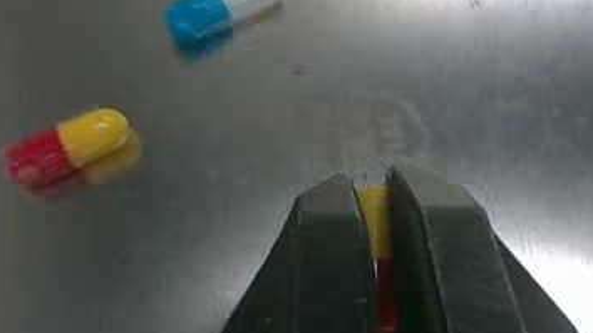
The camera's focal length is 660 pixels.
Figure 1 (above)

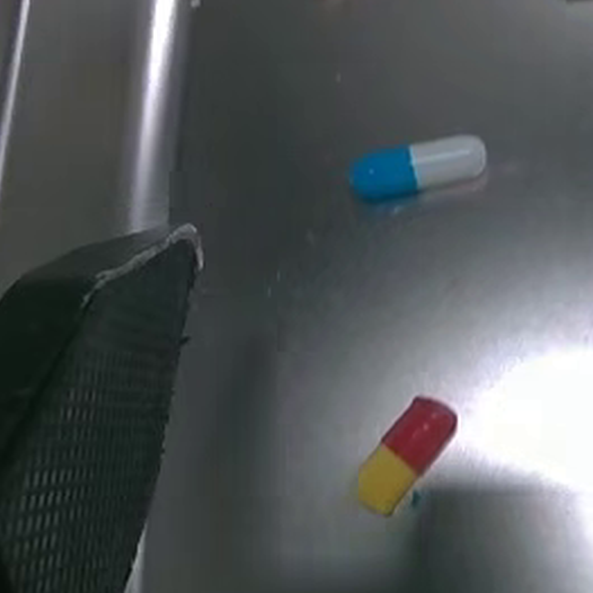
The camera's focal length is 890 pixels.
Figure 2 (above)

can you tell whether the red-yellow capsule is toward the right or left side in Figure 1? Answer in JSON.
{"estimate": "left"}
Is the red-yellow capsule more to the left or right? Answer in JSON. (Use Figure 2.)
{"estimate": "right"}
